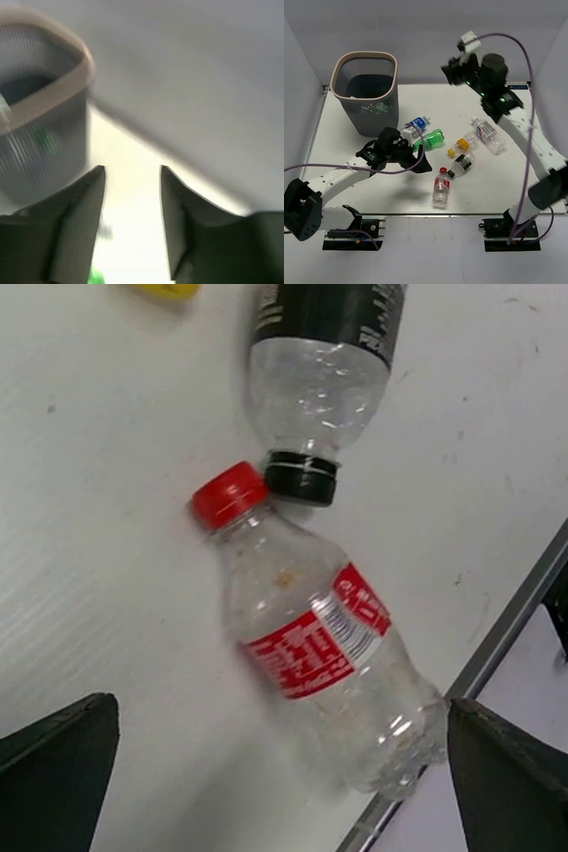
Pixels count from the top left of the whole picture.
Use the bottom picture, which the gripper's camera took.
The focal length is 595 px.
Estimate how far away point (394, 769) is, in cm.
26.2
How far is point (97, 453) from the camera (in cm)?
23.4
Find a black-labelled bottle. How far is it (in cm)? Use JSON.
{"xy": [328, 349], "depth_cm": 22.8}
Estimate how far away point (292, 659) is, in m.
0.241
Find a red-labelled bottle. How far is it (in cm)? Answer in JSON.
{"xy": [322, 644], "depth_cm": 23.5}
